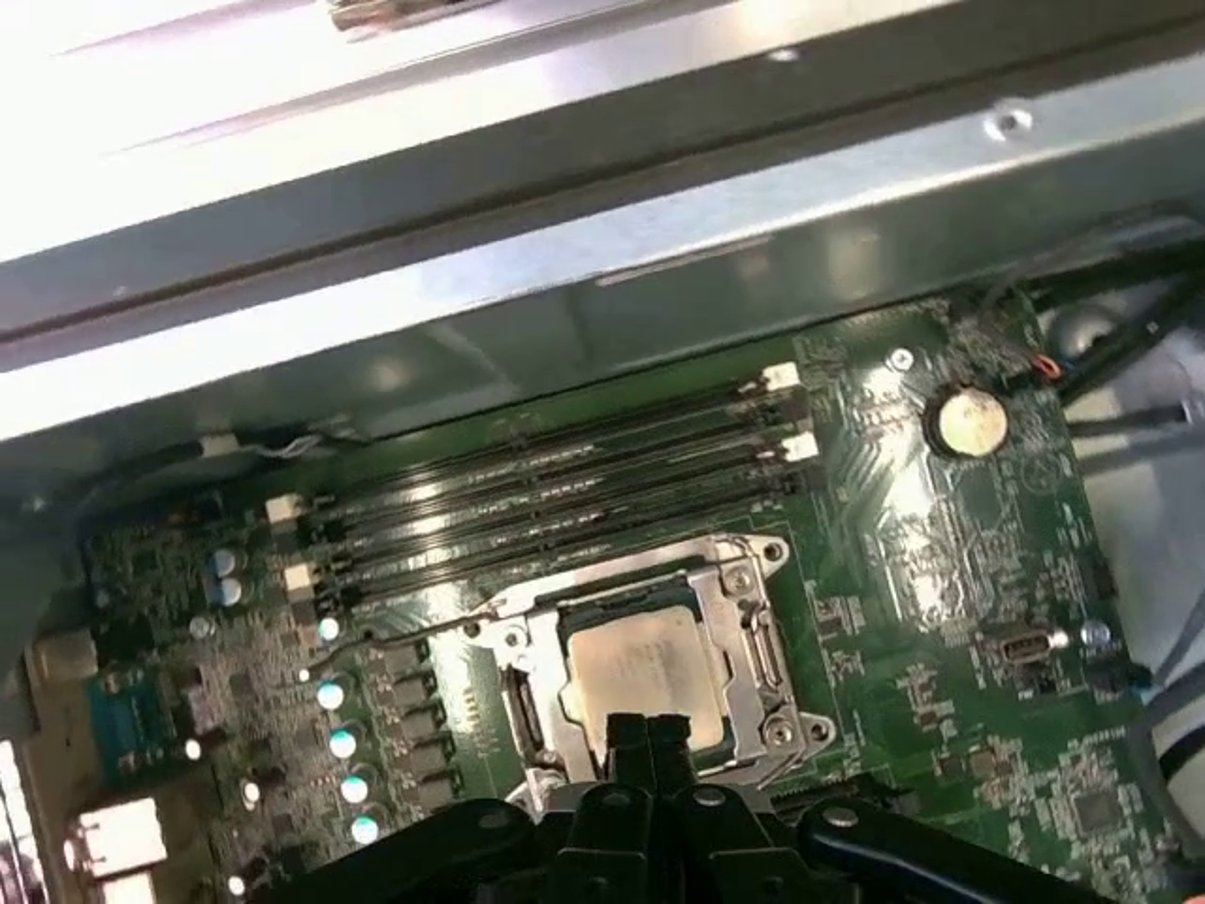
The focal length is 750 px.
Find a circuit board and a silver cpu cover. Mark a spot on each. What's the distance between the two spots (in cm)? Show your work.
Circuit board: pixel (257, 597), depth: about 23.0 cm
Silver cpu cover: pixel (663, 629), depth: about 21.8 cm
Difference across the image: about 12.5 cm
Depth difference = 23.0 - 21.8 = 1.2 cm
Distance = sqrt(difference across the image^2 + depth difference^2) = sqrt(12.5^2 + 1.2^2) = 12.6 cm
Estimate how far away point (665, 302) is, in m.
0.149
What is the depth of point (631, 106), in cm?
7.9
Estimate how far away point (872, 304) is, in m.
0.219
